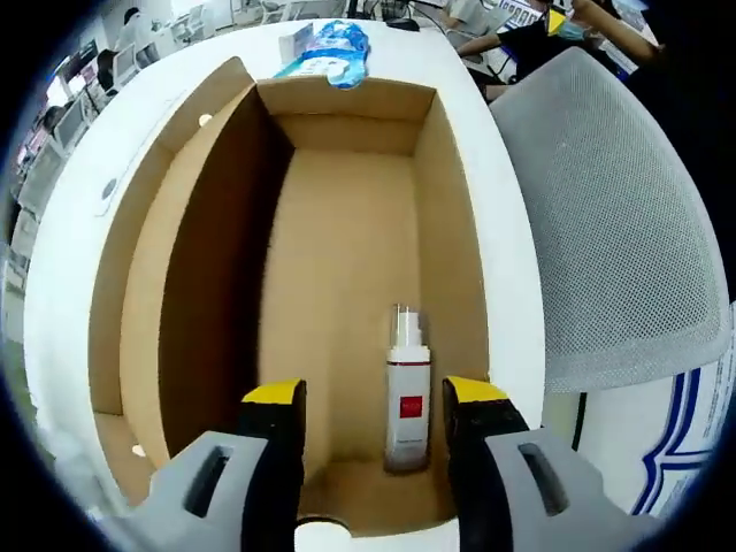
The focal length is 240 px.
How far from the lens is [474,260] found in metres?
0.114

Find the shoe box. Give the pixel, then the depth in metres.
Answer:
(345,219), 0.203 metres

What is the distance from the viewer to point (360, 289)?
0.611 ft

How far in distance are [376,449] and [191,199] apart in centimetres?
20.7

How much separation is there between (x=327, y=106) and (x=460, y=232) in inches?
6.01

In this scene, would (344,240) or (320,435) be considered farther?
(344,240)

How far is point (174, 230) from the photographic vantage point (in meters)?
0.093

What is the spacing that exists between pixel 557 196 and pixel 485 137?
0.126 m

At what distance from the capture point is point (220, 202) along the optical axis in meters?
0.130

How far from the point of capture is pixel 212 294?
12.6 cm

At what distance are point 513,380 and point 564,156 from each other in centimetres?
27.1

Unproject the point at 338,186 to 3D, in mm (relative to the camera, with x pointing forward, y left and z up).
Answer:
(212, 34, 79)

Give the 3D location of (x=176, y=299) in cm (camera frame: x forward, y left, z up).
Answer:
(9.2, 10.1, -1.3)

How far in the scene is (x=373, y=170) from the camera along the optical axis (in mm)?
223

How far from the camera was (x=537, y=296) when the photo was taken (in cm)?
21.0

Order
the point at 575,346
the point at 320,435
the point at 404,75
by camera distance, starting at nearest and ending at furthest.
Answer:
the point at 320,435
the point at 575,346
the point at 404,75

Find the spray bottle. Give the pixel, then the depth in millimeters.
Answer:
(404, 390), 141 millimeters

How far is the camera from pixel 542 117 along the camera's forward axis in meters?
0.230

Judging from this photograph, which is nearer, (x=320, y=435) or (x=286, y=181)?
(x=320, y=435)
